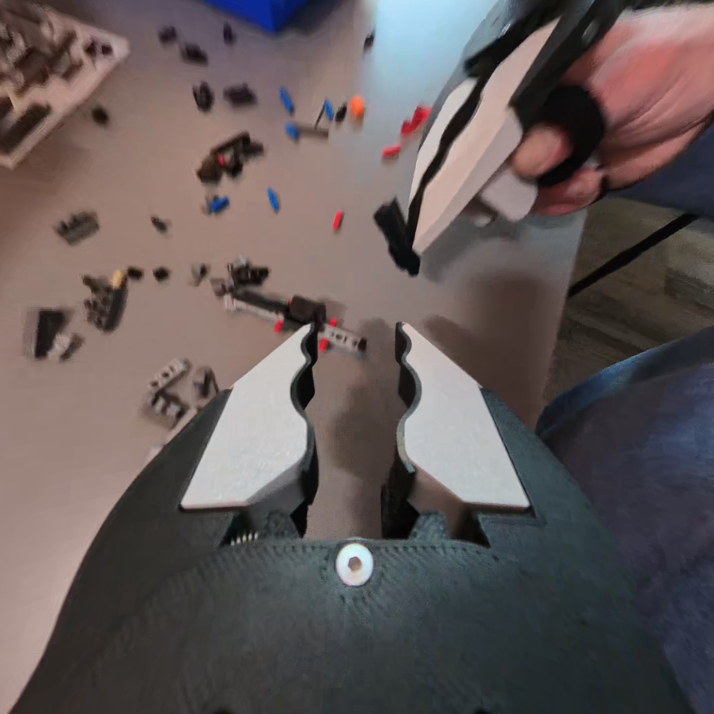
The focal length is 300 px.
- How far does the camera sit from the spot at <18, 187>? Round it.
- About 22cm.
- What's the distance to the spot at <54, 168> from the camera position? Round it.
- About 23cm.
- Let me know the depth of the spot at <250, 222>. Round it.
- Close to 23cm.
- How far away does the spot at <469, 435> sit from the point where this was shot? Round it.
- Somewhere near 8cm.
- Who is nearer to the camera, the spot at <499, 372> or the spot at <330, 7>?
- That's the spot at <499, 372>.
- How much distance separates the camera from the spot at <87, 154>? Round it.
- Somewhere near 23cm.
